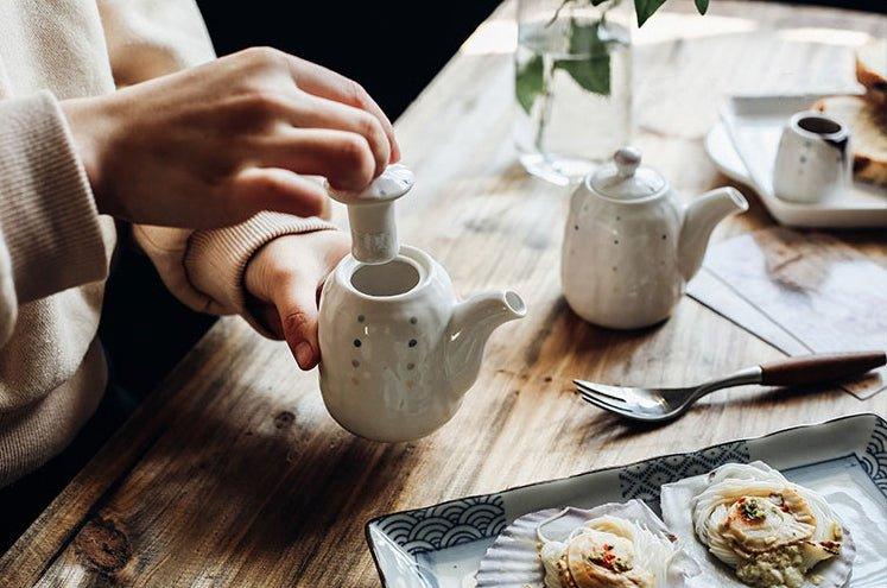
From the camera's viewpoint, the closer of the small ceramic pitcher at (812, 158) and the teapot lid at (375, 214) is the teapot lid.
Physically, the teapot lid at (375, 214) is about 46 mm in length.
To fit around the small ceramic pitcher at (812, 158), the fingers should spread 47 mm.
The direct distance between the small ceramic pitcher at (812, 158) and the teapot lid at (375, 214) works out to 345 mm.
